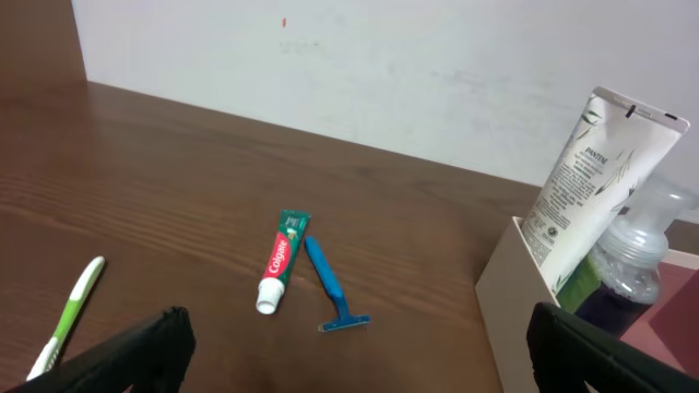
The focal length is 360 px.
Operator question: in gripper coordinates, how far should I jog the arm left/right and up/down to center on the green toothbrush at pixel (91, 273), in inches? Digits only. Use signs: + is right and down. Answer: -8.2, 4.2
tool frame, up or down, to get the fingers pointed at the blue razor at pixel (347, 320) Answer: down
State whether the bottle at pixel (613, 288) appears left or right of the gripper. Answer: right
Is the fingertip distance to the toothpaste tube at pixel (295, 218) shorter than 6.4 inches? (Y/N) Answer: N
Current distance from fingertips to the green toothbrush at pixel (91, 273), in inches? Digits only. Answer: 11.1
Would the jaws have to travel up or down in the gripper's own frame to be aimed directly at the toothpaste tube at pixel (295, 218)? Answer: down
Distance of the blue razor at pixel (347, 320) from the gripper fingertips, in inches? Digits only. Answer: 8.2
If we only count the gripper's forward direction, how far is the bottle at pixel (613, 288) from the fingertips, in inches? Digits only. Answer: 5.1
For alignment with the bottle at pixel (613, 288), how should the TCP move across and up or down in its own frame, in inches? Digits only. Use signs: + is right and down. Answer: 7.4, 3.9
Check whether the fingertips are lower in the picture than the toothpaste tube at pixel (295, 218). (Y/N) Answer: Y
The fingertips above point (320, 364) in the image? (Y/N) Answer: Y
